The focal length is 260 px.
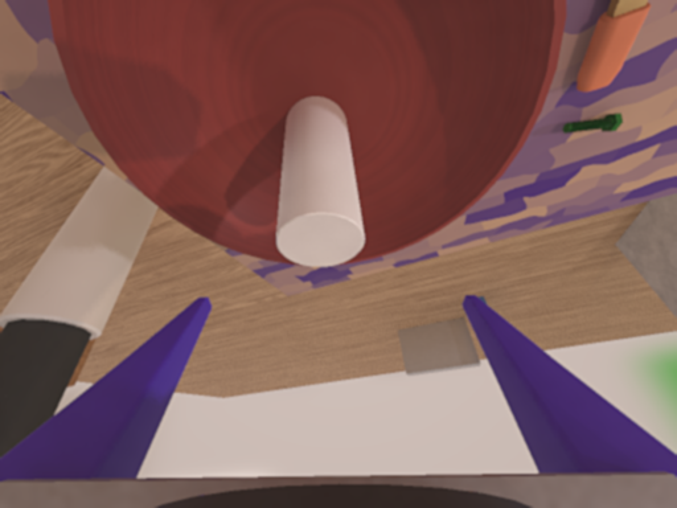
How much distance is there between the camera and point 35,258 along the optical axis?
124.0 centimetres

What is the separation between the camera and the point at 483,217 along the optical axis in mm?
226

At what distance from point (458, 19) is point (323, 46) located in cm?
5.5

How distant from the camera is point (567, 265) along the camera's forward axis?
5.408 feet

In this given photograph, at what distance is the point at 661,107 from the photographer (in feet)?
0.509

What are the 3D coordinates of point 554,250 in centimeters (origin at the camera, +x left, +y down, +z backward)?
(-122.9, -1.9, -149.5)

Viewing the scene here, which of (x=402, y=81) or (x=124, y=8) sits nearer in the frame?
(x=124, y=8)

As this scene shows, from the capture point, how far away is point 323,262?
112 mm

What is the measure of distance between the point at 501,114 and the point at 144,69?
0.149m

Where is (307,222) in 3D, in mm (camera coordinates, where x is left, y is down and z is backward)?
(11, -11, -90)

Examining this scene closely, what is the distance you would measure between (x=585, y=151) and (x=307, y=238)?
0.671 ft

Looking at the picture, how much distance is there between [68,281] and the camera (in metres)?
0.310

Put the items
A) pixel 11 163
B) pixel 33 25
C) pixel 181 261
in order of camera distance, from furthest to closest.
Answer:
pixel 181 261 → pixel 11 163 → pixel 33 25

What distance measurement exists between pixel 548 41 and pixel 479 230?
175 millimetres

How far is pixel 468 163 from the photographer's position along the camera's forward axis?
0.140 m

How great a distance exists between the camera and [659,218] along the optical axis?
46.12 inches

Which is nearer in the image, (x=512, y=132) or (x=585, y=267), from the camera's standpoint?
(x=512, y=132)
